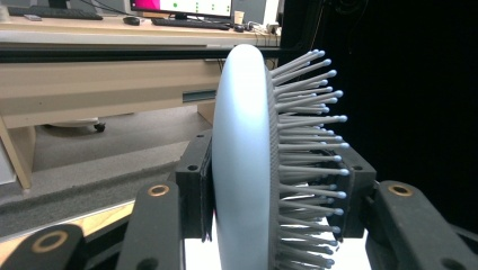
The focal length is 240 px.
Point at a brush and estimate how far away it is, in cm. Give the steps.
Location: (274, 143)
Opposite edges: (212, 157), (341, 157)
Size in pixels = 341 - 212 = 129 px
True size ≈ 4.6 cm
Distance = focal length · true size / size in pixels = 240 · 4.6 / 129 = 8.6 cm
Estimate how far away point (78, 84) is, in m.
1.090
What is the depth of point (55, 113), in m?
1.099
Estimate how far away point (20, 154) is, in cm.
112.8
